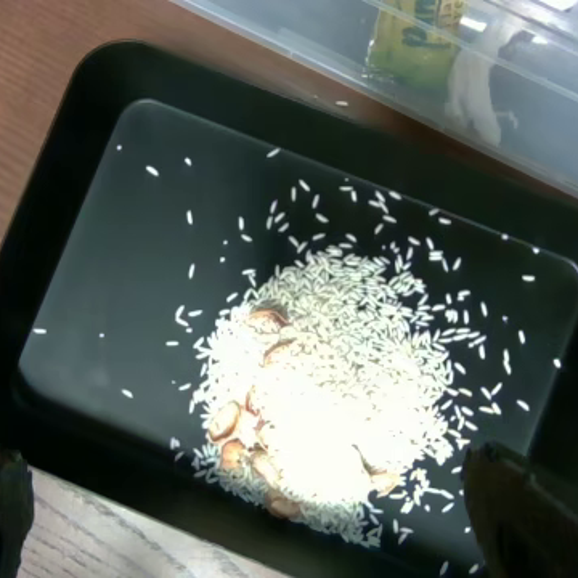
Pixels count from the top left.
Do we move right or left to line up with the black tray at (x=98, y=288)?
Left.
gripper pushed 100mm where it points... still short of the black tray at (x=98, y=288)? Reply YES or NO.
YES.
